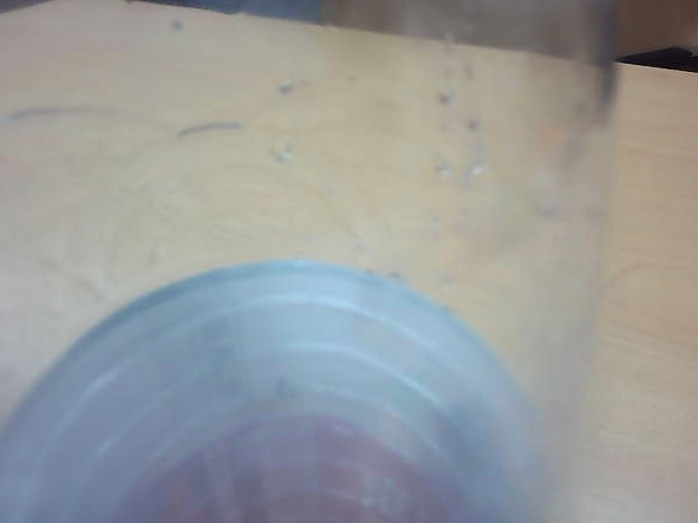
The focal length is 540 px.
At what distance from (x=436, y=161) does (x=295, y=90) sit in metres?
0.196

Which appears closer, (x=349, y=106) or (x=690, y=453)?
(x=690, y=453)

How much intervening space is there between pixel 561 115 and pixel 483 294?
0.297m

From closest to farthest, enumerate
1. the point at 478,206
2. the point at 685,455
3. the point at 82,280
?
the point at 685,455 → the point at 82,280 → the point at 478,206

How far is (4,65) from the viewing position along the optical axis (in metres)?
0.577

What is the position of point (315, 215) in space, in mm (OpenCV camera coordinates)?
(-22, -30, 354)

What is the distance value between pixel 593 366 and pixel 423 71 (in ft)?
1.453

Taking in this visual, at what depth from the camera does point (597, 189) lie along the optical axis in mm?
392

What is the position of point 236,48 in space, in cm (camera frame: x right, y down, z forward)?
(-13.6, -25.8, 65.3)

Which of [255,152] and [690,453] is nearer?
[690,453]

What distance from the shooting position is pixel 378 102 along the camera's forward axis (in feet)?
1.715

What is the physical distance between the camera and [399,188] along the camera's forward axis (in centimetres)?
38.7

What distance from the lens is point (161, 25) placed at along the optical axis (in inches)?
28.77

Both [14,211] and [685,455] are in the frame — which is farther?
[14,211]

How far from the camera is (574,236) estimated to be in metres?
0.342

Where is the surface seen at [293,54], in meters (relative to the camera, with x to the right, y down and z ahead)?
(-0.066, -0.247, 0.643)

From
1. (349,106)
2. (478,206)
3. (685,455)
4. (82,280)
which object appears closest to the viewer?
(685,455)

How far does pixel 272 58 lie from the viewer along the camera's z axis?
2.056ft

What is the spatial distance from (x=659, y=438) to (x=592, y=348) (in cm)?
5.1

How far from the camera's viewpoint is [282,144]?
0.439m

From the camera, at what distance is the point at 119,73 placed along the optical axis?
0.567 metres

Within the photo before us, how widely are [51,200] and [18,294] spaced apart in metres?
0.099

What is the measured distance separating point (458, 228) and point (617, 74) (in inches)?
16.09
